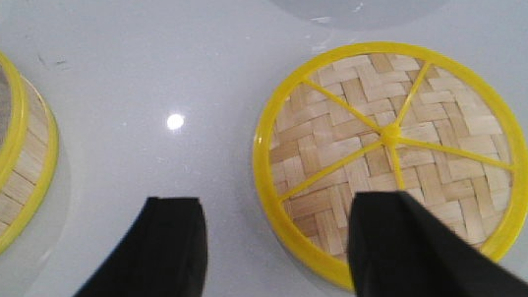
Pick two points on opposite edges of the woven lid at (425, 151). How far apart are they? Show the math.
Physical size ≈ 21.7 cm
Edge pixels: (257, 184), (521, 133)
Apparent size = √((521 - 257)² + (184 - 133)²) = 269 px
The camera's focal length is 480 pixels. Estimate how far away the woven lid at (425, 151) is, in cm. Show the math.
Distance = focal length · physical size / apparent size = 480 · 21.7 / 269 = 38.7 cm
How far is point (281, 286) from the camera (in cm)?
36.6
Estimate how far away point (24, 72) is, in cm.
48.8
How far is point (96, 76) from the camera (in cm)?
47.9
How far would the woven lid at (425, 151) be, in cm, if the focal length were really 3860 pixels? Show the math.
Distance = focal length · physical size / apparent size = 3860 · 21.7 / 269 = 311.4 cm
